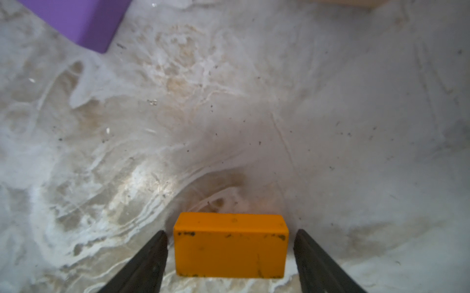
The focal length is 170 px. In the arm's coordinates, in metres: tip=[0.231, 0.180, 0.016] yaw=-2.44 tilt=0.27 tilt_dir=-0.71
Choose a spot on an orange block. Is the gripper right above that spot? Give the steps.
Orange block: pixel (229, 245)
Going straight down, the gripper lands at: (229, 239)
Offset right in the picture ≈ 0.000 m
Offset up in the picture ≈ 0.005 m, ignoring height (the point only appears below the landing spot because of the viewpoint)
Picture right, in the arm's axes = (cos(yaw), sin(yaw)) = (cos(-2.44), sin(-2.44)) = (-0.764, -0.645)
Picture up, in the arm's axes = (-sin(yaw), cos(yaw)) = (0.645, -0.764)
Move = offset right × picture right + offset up × picture up = 0.000 × (-0.764, -0.645) + 0.005 × (0.645, -0.764) = (0.003, -0.004) m
Target = tip + move = (0.231, 0.180) + (0.003, -0.004) = (0.234, 0.176) m
Length of the move = √(0.003² + (-0.004)²) = 0.005 m
Lined up (within 0.02 m)? 0.005 < 0.02, so yes
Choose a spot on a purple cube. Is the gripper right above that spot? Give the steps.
Purple cube: pixel (87, 20)
Going straight down, the gripper lands at: (229, 239)
Offset right in the picture ≈ -0.052 m
Offset up in the picture ≈ 0.099 m
Picture right, in the arm's axes = (cos(yaw), sin(yaw)) = (cos(-2.44), sin(-2.44)) = (-0.764, -0.645)
Picture up, in the arm's axes = (-sin(yaw), cos(yaw)) = (0.645, -0.764)
Move = offset right × picture right + offset up × picture up = -0.052 × (-0.764, -0.645) + 0.099 × (0.645, -0.764) = (0.104, -0.042) m
Target = tip + move = (0.231, 0.180) + (0.104, -0.042) = (0.335, 0.138) m
Length of the move = √(0.104² + (-0.042)²) = 0.112 m
Lined up (within 0.02 m)? 0.112 ≥ 0.02, so no
